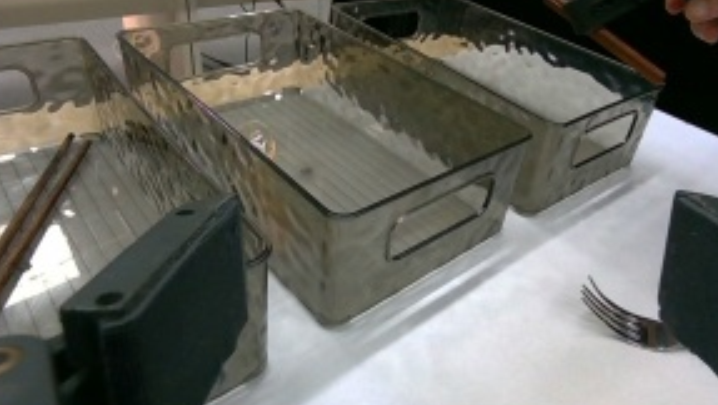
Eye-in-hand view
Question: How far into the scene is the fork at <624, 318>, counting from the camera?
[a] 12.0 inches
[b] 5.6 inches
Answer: a

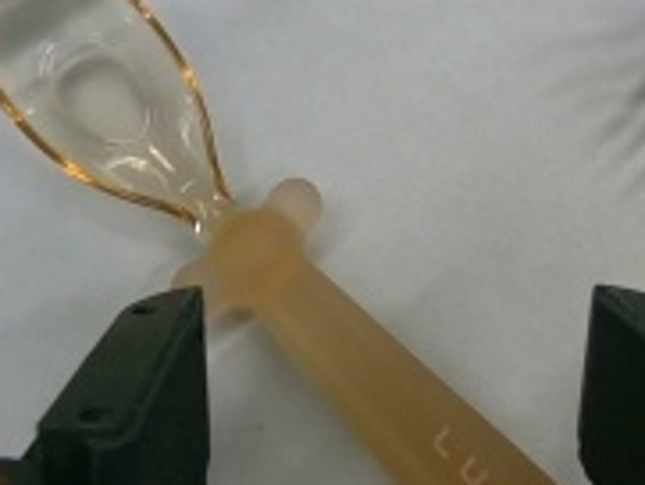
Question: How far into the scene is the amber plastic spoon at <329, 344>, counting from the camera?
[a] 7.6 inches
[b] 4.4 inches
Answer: b

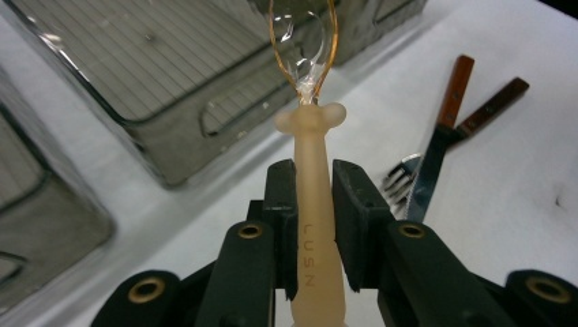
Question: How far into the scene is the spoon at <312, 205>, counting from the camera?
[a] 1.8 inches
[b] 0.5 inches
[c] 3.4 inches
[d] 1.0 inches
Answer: c

